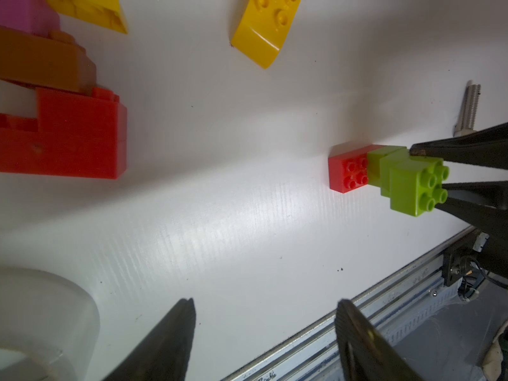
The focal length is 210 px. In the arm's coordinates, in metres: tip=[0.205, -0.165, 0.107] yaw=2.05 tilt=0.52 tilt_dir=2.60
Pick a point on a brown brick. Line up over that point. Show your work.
Brown brick: pixel (31, 63)
Spot straight below the gripper: (215, 232)
Gap right in the image ~ -0.084 m
Gap up in the image ~ 0.101 m
Image right, in the arm's axes = (cos(yaw), sin(yaw)) = (cos(2.05), sin(2.05)) = (-0.461, 0.887)
Image up, in the arm's axes = (-sin(yaw), cos(yaw)) = (-0.887, -0.461)
Move = gap right * image right + gap up * image up = -0.084 * (-0.461, 0.887) + 0.101 * (-0.887, -0.461) = (-0.051, -0.121) m
Goal = tip + move = (0.205, -0.165) + (-0.051, -0.121) = (0.154, -0.286) m
Distance to move = sqrt((-0.051)**2 + (-0.121)**2) = 0.131 m
Lined up to begin with (within 0.02 m)? 0.131 >= 0.02, so no
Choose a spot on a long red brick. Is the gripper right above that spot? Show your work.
Long red brick: pixel (27, 149)
Spot straight below the gripper: (215, 232)
Gap right in the image ~ -0.092 m
Gap up in the image ~ 0.066 m
Image right, in the arm's axes = (cos(yaw), sin(yaw)) = (cos(2.05), sin(2.05)) = (-0.461, 0.887)
Image up, in the arm's axes = (-sin(yaw), cos(yaw)) = (-0.887, -0.461)
Move = gap right * image right + gap up * image up = -0.092 * (-0.461, 0.887) + 0.066 * (-0.887, -0.461) = (-0.016, -0.112) m
Goal = tip + move = (0.205, -0.165) + (-0.016, -0.112) = (0.189, -0.277) m
Distance to move = sqrt((-0.016)**2 + (-0.112)**2) = 0.113 m
Lined up (within 0.02 m)? 0.113 >= 0.02, so no
